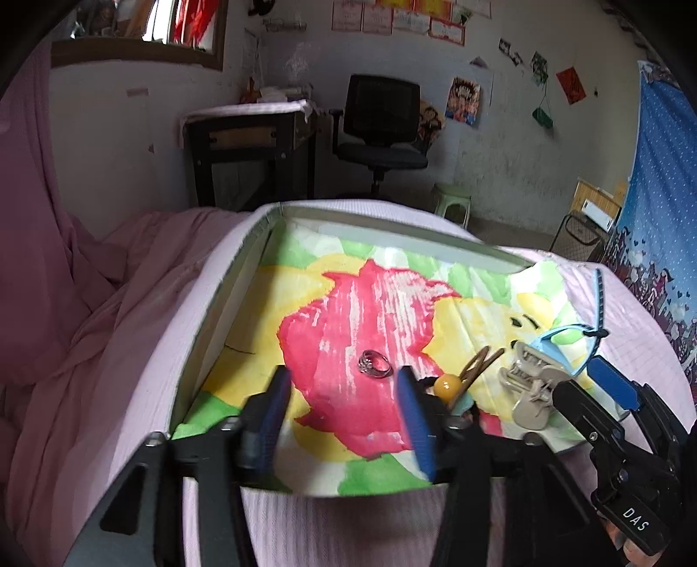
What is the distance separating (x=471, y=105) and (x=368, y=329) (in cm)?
215.4

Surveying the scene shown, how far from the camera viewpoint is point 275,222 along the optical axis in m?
0.26

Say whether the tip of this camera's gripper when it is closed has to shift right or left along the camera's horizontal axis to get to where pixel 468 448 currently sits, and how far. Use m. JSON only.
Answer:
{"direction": "right", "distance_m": 0.036}

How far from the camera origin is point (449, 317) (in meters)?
0.22

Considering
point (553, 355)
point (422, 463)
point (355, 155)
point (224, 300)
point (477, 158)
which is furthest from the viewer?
point (477, 158)

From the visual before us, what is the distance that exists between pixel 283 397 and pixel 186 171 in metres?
0.95

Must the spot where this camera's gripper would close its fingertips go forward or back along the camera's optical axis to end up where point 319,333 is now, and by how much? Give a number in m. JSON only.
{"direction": "forward", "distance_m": 0.055}

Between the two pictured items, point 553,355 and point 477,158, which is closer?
point 553,355

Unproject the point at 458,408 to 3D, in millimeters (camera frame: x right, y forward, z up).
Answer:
(66, 137, -60)

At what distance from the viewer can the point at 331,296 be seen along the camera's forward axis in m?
0.22

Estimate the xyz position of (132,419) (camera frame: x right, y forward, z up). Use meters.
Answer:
(-0.151, 0.133, -0.081)

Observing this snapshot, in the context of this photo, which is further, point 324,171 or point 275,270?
point 324,171

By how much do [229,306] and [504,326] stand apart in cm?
24.0

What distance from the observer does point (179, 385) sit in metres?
0.10

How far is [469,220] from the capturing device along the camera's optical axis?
1.97 metres

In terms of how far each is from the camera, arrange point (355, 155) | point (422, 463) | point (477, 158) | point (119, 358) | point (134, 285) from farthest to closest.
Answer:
point (477, 158) > point (355, 155) > point (134, 285) > point (119, 358) > point (422, 463)

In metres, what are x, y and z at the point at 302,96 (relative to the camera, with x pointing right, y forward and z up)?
(-0.239, 1.176, 1.186)

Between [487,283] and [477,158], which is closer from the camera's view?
[487,283]

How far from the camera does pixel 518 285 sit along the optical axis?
295mm

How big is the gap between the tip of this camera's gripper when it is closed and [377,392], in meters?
0.04

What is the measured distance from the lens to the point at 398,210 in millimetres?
417

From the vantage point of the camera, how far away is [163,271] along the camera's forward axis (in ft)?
1.40

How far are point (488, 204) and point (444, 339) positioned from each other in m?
2.29

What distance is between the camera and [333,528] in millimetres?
93

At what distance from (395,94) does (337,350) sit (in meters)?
1.73

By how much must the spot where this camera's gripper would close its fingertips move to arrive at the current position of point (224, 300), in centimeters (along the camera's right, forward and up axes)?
(-7.6, 2.7, 3.7)

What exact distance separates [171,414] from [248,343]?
7.8 centimetres
